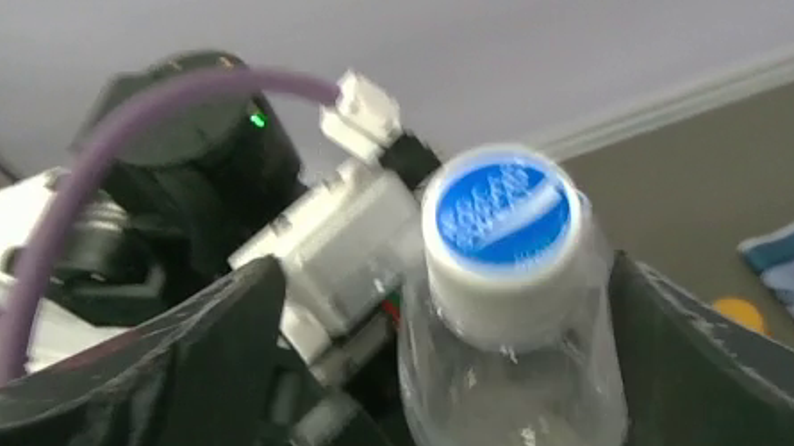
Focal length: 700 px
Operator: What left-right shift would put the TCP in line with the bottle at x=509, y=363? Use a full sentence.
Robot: With respect to the gripper tips, the lateral displacement of the bottle at x=509, y=363 is 1.4 centimeters right.
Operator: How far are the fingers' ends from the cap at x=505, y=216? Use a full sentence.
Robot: The distance from the fingertips to the cap at x=505, y=216 is 3.1 centimeters.
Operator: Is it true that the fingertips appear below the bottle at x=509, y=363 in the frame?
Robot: No.
